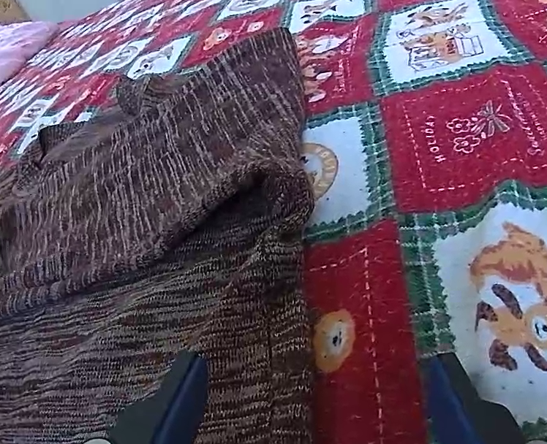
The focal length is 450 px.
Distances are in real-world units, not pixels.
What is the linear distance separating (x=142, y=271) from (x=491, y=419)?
0.166 metres

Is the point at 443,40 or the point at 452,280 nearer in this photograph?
the point at 452,280

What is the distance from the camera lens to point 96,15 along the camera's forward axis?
3.800 ft

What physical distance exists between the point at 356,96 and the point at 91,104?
325 millimetres

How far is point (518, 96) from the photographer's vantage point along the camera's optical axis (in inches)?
7.54

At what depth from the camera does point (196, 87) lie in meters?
0.296

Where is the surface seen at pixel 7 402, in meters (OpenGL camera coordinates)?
(-0.133, -0.086, -0.180)

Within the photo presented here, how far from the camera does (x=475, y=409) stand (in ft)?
0.263

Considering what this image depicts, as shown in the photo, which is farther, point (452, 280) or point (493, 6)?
point (493, 6)

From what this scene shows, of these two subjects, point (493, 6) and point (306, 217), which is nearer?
point (306, 217)

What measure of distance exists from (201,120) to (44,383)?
6.78 inches

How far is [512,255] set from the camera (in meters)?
0.133

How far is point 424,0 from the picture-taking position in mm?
327

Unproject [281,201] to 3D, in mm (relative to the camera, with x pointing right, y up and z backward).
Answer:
(3, 8, -183)

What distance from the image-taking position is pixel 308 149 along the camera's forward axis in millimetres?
229

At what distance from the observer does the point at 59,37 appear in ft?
3.829

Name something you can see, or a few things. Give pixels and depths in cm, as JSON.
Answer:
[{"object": "sweater", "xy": [134, 268], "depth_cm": 20.4}]
